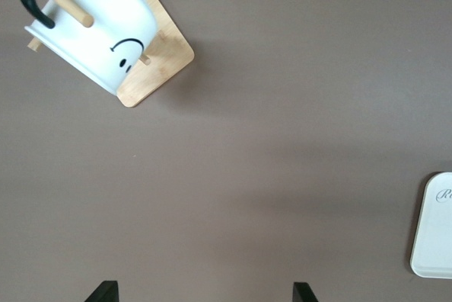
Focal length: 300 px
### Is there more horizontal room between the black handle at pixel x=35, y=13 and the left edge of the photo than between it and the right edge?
no

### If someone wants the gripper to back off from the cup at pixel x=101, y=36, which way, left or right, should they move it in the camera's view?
right

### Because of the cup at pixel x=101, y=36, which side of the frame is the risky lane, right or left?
left

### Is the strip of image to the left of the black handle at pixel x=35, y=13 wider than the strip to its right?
no

